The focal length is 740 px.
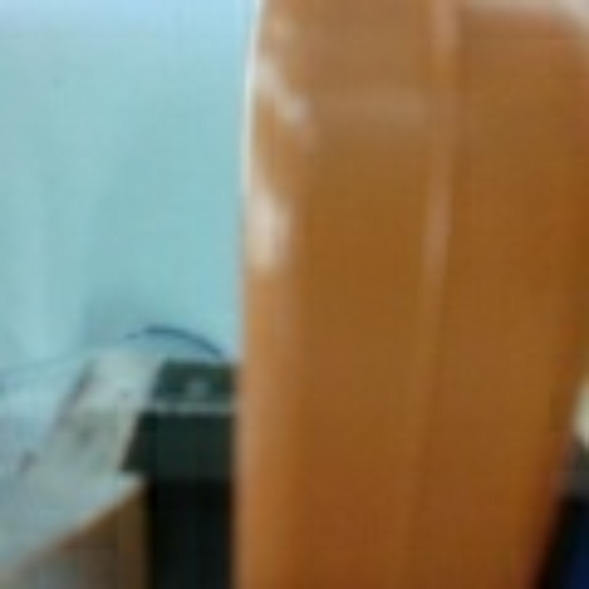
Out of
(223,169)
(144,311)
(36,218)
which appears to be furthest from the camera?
(36,218)

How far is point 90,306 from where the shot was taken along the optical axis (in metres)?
0.31

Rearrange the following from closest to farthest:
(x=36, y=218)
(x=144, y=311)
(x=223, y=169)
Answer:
(x=223, y=169) < (x=144, y=311) < (x=36, y=218)

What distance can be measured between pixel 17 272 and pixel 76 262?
0.263 ft

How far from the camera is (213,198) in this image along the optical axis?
225 mm

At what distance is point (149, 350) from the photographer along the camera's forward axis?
25.7 cm

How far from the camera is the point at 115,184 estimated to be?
27.7 centimetres

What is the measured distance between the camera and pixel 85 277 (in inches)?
12.18

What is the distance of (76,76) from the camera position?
293 mm

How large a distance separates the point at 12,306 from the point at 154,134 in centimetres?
18.5

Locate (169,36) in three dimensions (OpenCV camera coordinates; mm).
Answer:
(-47, -88, 235)

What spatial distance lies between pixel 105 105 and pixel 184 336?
0.10 m

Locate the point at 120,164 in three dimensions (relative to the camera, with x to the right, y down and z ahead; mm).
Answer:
(-72, -56, 272)

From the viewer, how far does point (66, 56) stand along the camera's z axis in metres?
0.30

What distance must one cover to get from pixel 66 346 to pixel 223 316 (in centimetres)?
13.9

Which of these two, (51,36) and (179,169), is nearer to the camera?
(179,169)

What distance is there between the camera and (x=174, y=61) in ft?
0.77

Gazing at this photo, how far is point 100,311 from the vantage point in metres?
0.30

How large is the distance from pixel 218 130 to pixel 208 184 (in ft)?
0.06

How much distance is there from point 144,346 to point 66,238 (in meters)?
0.09

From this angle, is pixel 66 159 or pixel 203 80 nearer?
pixel 203 80

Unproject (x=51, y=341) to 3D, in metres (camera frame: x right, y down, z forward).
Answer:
(-0.125, 0.011, 0.350)

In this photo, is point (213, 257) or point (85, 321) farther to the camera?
point (85, 321)
